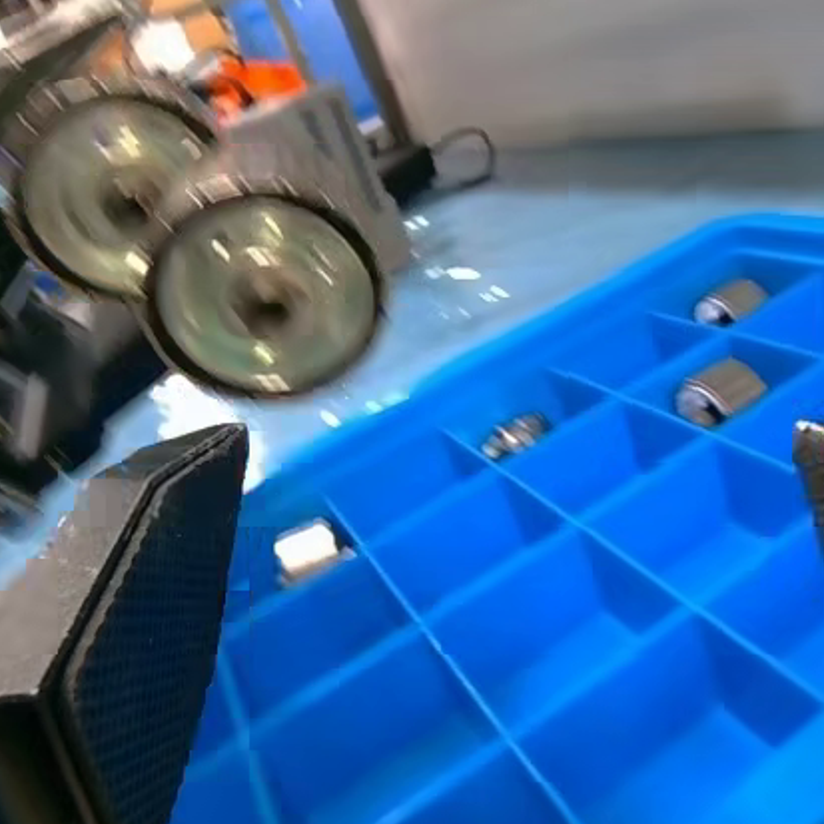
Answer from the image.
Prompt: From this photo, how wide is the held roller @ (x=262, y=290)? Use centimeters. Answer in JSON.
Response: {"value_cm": 3.3}

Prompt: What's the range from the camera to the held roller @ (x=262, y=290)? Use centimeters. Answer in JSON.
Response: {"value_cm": 11.7}

